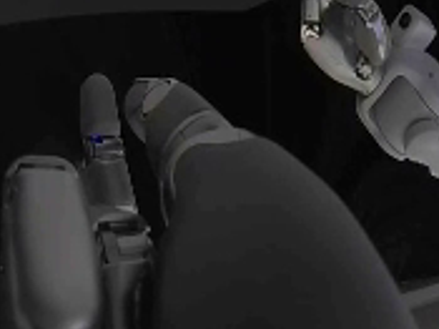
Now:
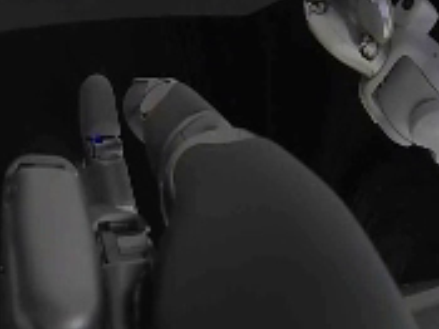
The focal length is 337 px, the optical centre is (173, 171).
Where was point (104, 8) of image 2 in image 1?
[104, 2]
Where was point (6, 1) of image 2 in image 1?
out of view
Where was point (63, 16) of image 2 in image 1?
[64, 9]
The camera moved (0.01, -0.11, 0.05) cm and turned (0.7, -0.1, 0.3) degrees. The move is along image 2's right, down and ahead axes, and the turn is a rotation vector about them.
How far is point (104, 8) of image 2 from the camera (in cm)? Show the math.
In image 1: (104, 2)
Lens distortion: too large to triangulate
Depth ≈ 41.6 cm
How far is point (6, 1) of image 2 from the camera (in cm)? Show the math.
In image 1: out of view, so can't triangulate
Depth ≈ 27.7 cm
